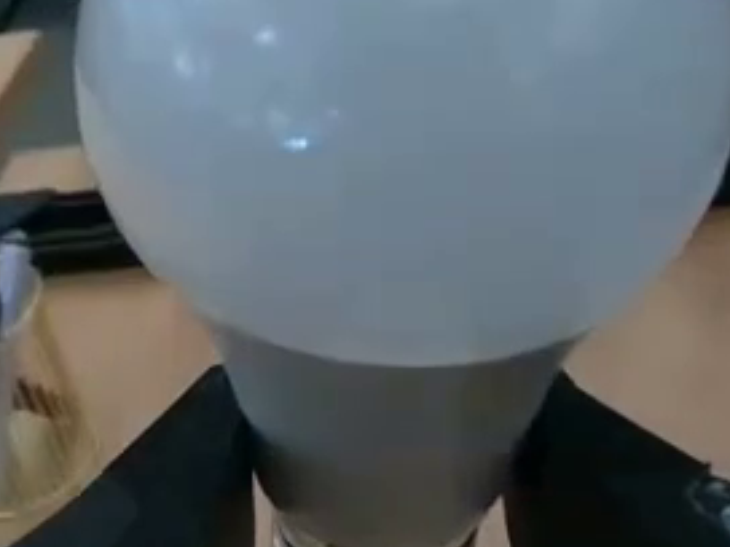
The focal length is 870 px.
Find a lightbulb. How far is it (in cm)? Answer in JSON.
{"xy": [411, 52], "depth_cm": 5.8}
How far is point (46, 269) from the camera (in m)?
0.580
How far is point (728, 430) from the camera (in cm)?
41.1
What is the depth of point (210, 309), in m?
0.070
